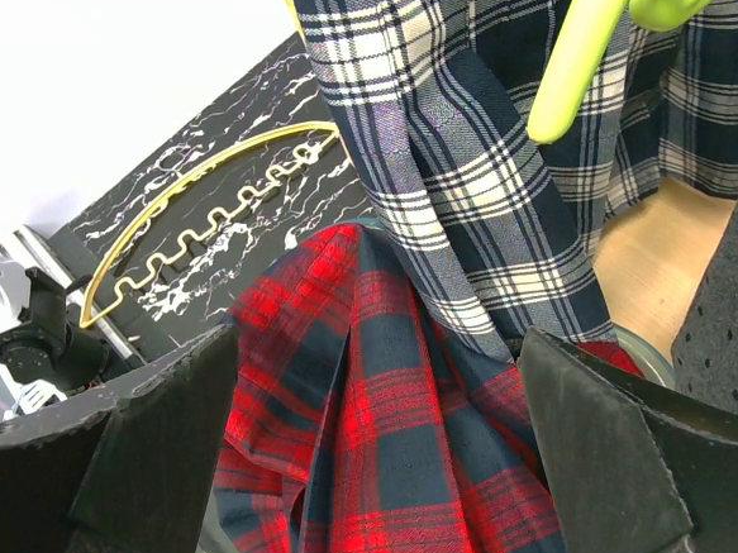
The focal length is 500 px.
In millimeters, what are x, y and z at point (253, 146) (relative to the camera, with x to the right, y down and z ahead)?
(-164, -186, 708)

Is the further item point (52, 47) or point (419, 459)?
point (52, 47)

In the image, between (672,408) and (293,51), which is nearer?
(672,408)

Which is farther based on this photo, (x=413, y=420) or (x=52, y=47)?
(x=52, y=47)

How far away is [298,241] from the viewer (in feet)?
1.967

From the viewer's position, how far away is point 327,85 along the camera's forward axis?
19.7 cm

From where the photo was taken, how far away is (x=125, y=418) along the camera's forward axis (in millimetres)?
87

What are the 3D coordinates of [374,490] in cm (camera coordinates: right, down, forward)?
(0.3, 12.1, 28.1)

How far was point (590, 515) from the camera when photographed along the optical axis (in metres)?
0.098

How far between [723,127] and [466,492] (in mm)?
331

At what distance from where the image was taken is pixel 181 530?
4.30 inches

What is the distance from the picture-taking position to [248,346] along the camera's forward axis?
0.396 meters

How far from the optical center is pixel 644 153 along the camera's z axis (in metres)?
0.406

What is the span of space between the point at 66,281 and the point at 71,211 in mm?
185

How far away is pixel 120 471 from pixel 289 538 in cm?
26.7

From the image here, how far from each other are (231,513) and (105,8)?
0.670 metres

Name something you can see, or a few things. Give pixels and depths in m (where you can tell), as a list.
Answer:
- skirt [463, 179]
- red plaid garment [387, 458]: 0.284 m

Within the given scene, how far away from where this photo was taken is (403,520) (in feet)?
0.875
